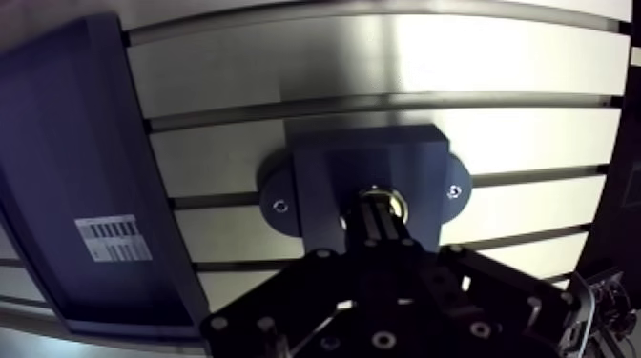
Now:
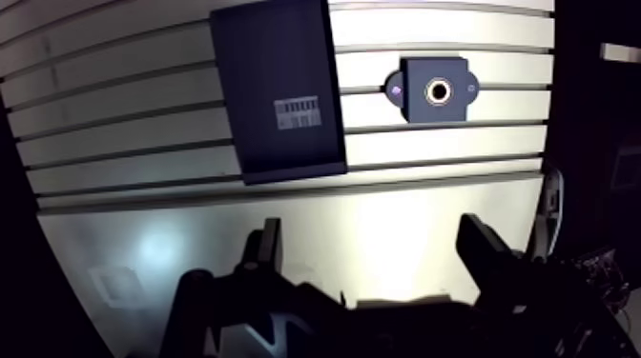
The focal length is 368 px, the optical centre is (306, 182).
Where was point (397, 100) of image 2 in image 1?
[285, 225]
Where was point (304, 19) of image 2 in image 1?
[84, 73]
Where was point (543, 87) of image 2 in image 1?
[592, 169]
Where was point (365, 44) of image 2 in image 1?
[211, 108]
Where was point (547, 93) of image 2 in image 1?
[600, 180]
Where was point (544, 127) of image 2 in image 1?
[583, 235]
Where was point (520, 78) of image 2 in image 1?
[556, 159]
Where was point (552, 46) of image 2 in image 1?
[621, 91]
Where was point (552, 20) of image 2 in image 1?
[625, 41]
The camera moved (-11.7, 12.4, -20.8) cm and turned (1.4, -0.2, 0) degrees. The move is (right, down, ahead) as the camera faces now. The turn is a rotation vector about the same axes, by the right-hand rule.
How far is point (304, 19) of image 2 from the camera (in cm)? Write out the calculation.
In image 1: (84, 73)
Lens distortion: too large to triangulate
Estimated depth ≈ 37.4 cm
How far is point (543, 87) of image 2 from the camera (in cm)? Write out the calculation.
In image 1: (592, 169)
Lens distortion: too large to triangulate
Estimated depth ≈ 40.8 cm
